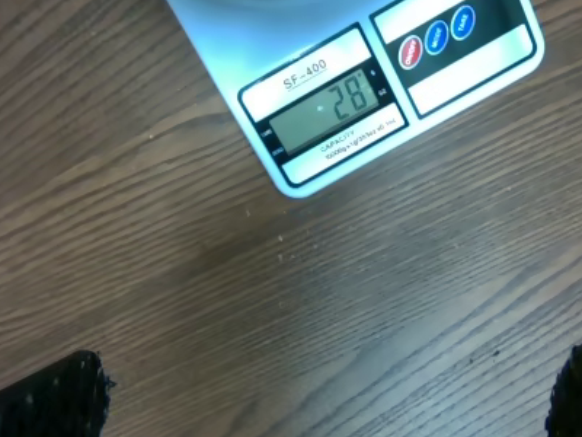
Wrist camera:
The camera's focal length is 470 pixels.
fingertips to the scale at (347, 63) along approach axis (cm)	16.5
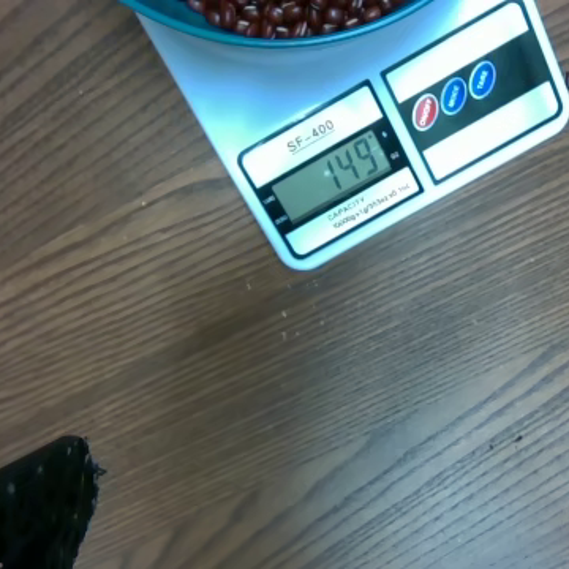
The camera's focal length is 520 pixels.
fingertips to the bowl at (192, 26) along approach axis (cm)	12.9
